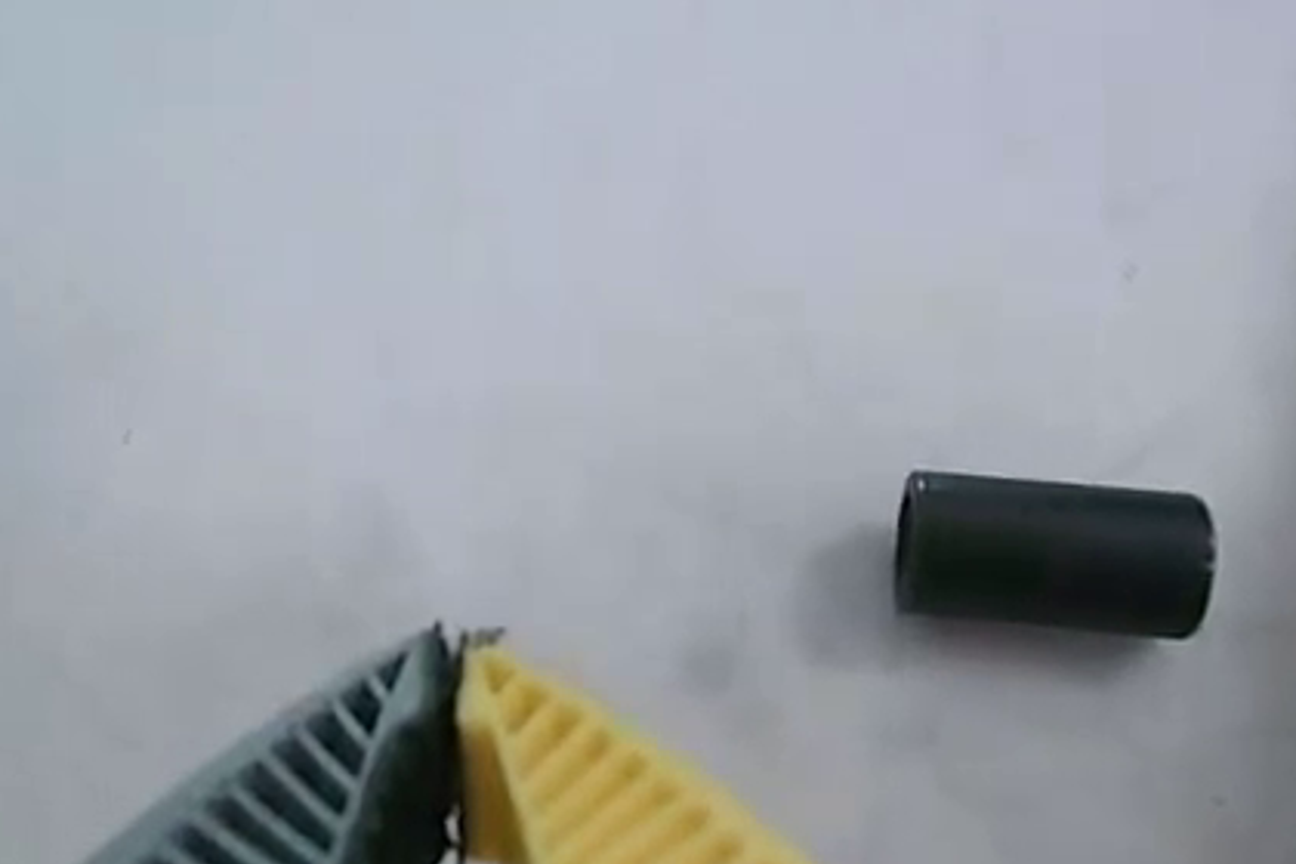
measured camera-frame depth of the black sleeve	16.2 cm.
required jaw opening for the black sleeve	1.7 cm.
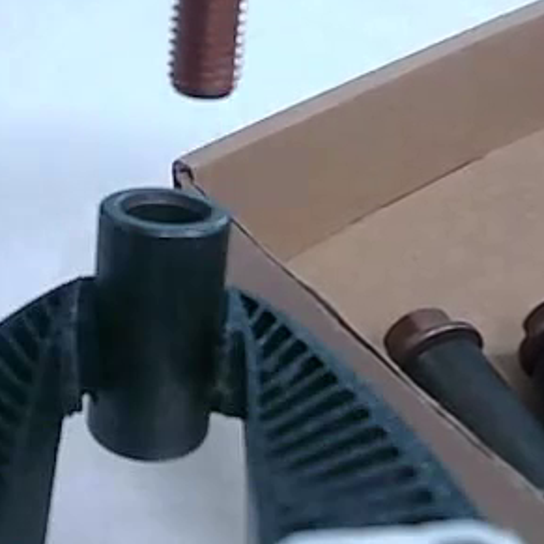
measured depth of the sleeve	11.6 cm.
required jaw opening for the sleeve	1.8 cm.
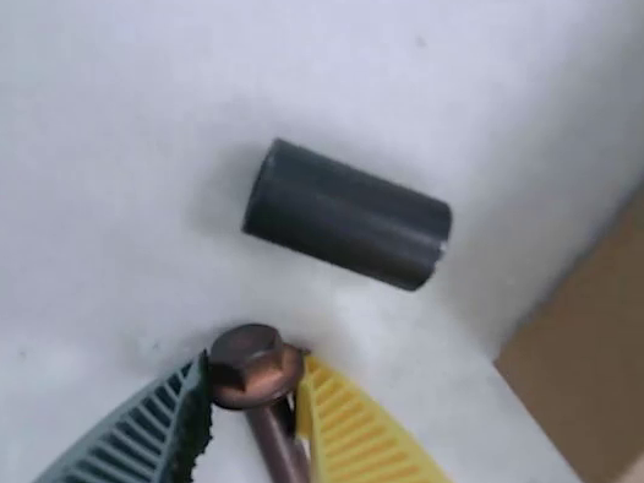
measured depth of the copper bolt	11.1 cm.
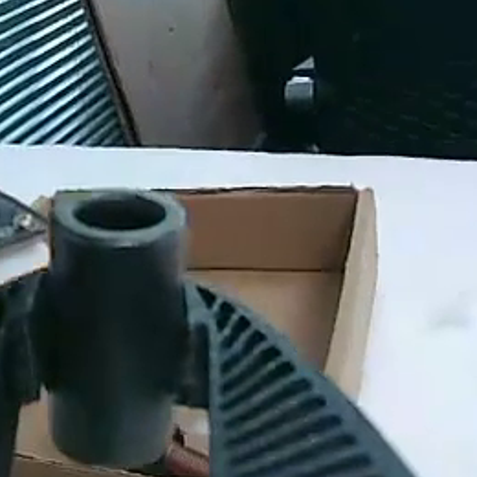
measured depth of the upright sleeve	11.0 cm.
